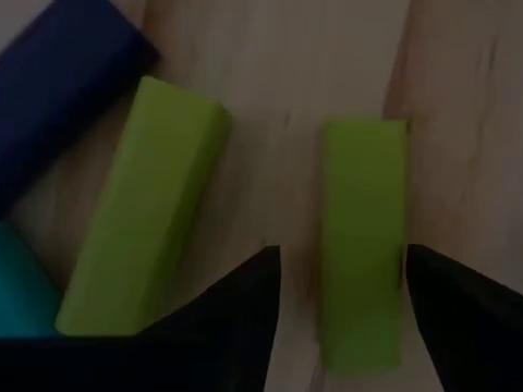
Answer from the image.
A scan reads the image's pixels row by row starting from the top. Which does it reach first, the purple block at [37, 98] or the lime green block at [364, 218]?
the purple block
If the photo is revealed on screen with a downward wipe, which of the purple block at [37, 98] or the lime green block at [364, 218] shows up first?
the purple block
Someone meant to say 'the right one' of the lime green block at [364, 218] and the purple block at [37, 98], as the camera sees them, but said 'the left one' by mistake. Which did they intend, the purple block at [37, 98] or the lime green block at [364, 218]?
the lime green block
To crop this photo so the purple block at [37, 98] stays in but the lime green block at [364, 218] is cut off, which side should I trim from, right or left?
right
